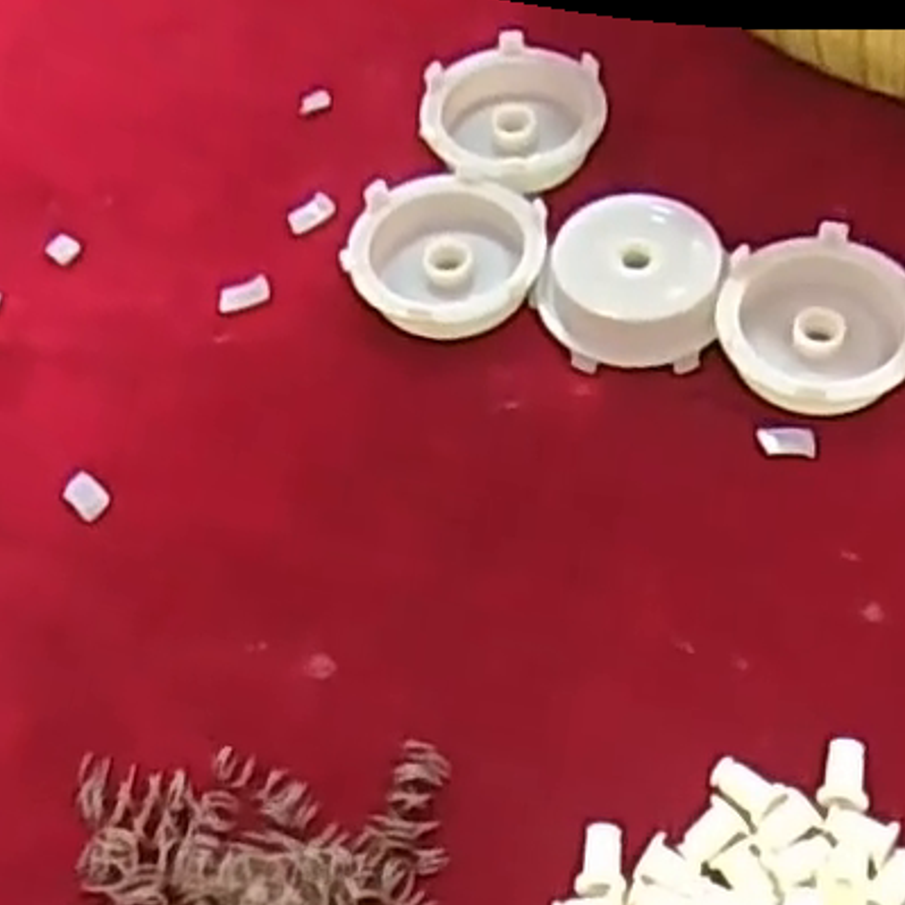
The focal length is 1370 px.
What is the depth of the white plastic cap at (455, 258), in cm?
41.4
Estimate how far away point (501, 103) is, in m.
0.438
